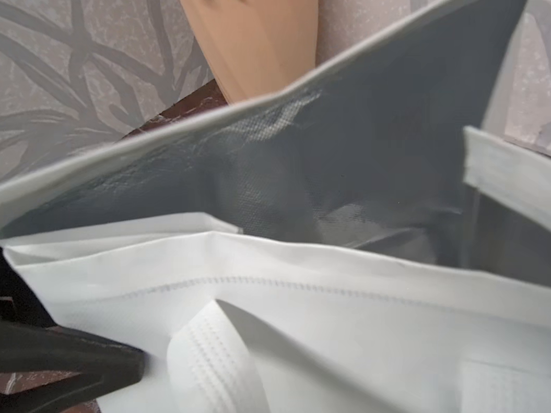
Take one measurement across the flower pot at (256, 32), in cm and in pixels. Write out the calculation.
True span ≈ 17.3 cm
Edges: (195, 36), (317, 8)
Span in the image = √((317 - 195)² + (36 - 8)²) = 125 px
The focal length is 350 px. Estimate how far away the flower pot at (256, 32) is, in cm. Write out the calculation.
Distance = focal length × true span / span in the image = 350 × 17.3 / 125 = 48.4 cm
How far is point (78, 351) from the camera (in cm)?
13.9
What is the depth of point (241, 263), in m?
0.111
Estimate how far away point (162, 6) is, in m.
0.623
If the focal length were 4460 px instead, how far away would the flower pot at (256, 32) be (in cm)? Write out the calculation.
Distance = focal length × true span / span in the image = 4460 × 17.3 / 125 = 617.3 cm
